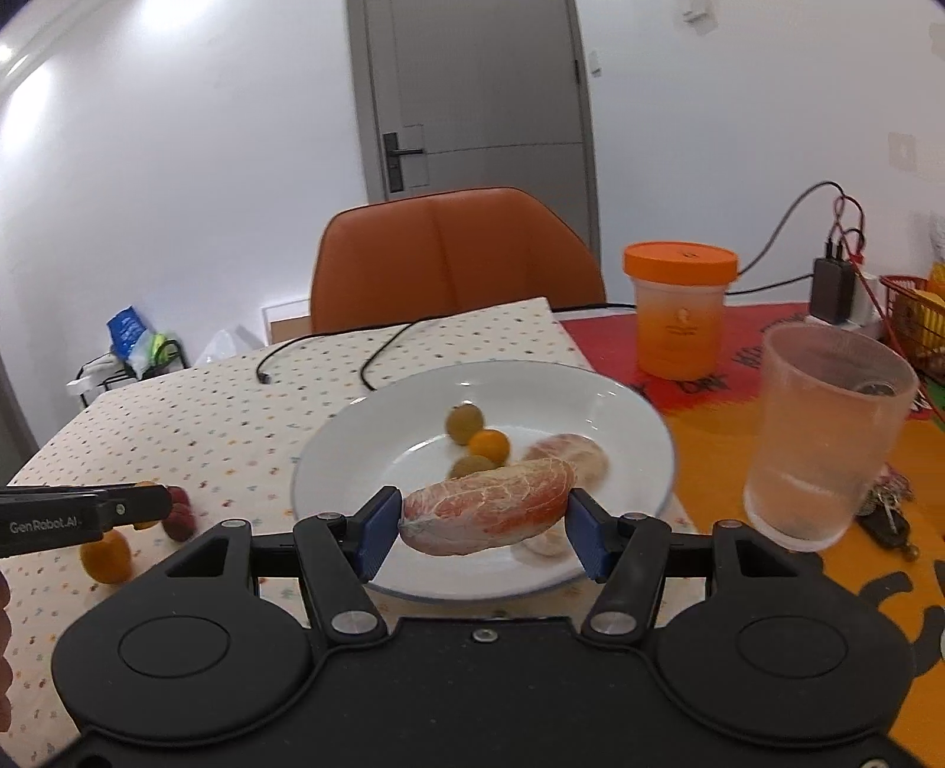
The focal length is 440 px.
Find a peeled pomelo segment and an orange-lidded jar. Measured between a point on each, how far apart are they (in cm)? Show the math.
Peeled pomelo segment: at (488, 507), depth ≈ 12.2 cm
Orange-lidded jar: at (680, 319), depth ≈ 33.1 cm
Difference in the image plane ≈ 18.1 cm
Depth difference = 33.1 − 12.2 = 20.9 cm
Total distance = √(difference in the image plane² + depth difference²) = √(18.1² + 20.9²) = 27.6 cm
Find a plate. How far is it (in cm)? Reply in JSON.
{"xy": [355, 449], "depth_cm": 26.9}
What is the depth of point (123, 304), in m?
1.532
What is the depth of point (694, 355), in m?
0.345
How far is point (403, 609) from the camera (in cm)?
18.7
